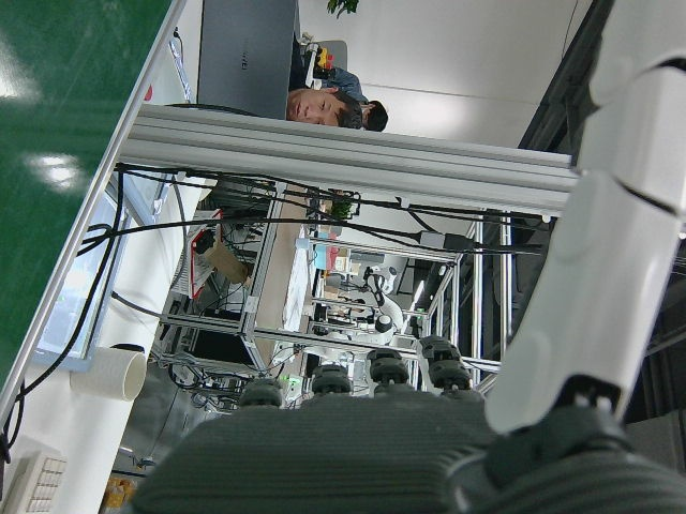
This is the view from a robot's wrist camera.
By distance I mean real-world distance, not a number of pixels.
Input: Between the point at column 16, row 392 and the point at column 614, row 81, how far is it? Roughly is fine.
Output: Around 0.31 m, point to point.
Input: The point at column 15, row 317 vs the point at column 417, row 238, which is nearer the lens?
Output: It's the point at column 15, row 317.
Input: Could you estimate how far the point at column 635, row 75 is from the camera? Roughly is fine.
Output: It's roughly 0.08 m from the lens.
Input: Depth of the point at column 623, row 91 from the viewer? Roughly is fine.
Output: Estimated at 0.08 m.
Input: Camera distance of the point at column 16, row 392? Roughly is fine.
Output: The camera is 0.27 m from the point at column 16, row 392.
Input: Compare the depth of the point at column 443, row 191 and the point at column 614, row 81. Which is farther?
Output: The point at column 443, row 191 is more distant.
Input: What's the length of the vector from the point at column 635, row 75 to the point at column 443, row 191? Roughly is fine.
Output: Best guess: 0.43 m.
